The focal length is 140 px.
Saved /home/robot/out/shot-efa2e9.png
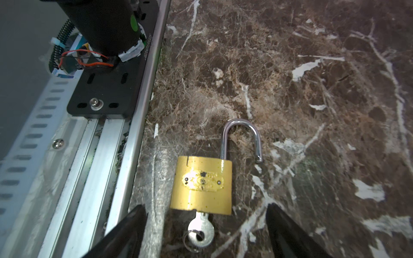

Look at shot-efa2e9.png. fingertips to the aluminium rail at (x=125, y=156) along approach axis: 5 centimeters
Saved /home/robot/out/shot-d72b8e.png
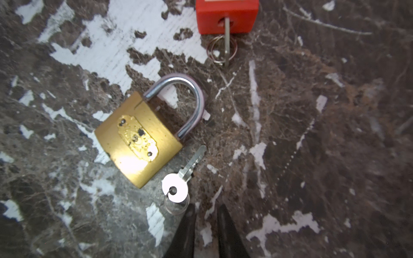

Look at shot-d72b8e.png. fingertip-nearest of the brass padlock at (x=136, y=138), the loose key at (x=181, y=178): The loose key
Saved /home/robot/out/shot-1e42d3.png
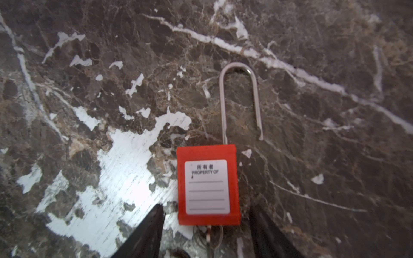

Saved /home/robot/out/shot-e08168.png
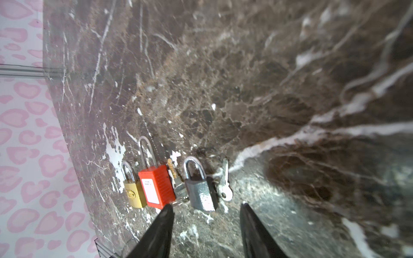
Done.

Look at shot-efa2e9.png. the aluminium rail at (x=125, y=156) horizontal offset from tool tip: 8 centimeters to the left
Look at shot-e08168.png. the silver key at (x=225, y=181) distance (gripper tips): 4 centimeters
